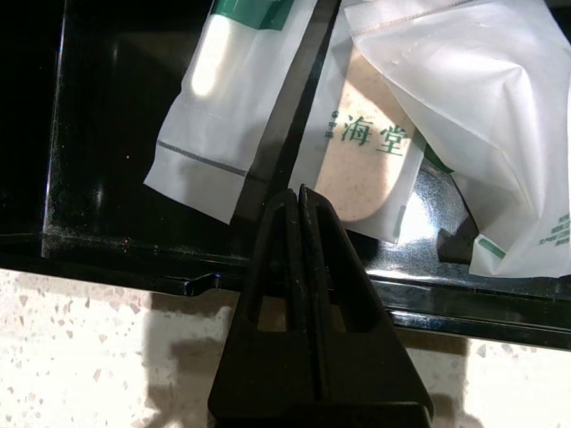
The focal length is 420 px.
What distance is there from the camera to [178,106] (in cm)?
14.3

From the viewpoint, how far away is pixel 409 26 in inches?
4.50

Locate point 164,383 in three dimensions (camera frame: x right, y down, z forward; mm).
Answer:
(-47, 65, 155)

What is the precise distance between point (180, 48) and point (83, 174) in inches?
2.45

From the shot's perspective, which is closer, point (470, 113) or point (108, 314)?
point (470, 113)

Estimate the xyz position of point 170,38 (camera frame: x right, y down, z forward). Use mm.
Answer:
(-44, -67, 158)

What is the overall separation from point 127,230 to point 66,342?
0.05 meters

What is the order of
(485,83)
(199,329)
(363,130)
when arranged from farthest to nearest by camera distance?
(199,329) > (363,130) > (485,83)

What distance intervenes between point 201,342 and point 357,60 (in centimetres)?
11.3

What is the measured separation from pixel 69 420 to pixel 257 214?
11.3cm

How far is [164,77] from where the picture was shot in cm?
15.8

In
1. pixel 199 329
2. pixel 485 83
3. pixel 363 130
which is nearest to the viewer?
pixel 485 83

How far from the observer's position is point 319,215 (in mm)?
113

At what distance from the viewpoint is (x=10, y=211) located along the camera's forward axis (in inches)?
5.74

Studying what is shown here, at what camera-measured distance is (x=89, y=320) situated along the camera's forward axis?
0.16 metres

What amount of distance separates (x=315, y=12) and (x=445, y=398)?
0.453 ft

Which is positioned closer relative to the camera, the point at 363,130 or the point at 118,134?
the point at 363,130

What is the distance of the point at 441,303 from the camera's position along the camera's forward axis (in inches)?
4.87

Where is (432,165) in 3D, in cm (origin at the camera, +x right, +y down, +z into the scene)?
(4.7, -1.6, 13.6)

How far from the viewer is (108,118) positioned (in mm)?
161

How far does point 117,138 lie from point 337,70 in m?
0.09

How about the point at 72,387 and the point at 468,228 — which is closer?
the point at 468,228

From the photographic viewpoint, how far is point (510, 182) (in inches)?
4.55
